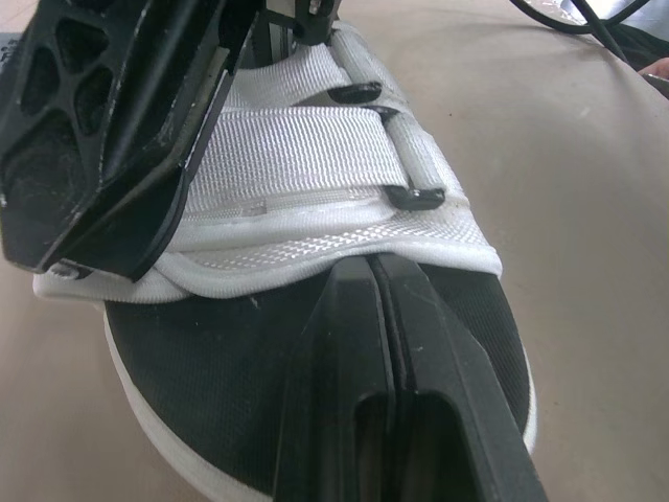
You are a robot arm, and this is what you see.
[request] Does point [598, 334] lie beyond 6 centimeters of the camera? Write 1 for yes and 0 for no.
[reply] 1
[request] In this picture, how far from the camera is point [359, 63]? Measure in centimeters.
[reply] About 11.8 centimeters
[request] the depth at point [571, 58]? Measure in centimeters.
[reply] About 25.3 centimeters
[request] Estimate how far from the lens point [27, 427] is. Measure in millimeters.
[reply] About 101 millimeters
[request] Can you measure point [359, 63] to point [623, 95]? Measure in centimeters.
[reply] About 18.4 centimeters
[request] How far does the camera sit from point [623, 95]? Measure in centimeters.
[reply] About 22.1 centimeters
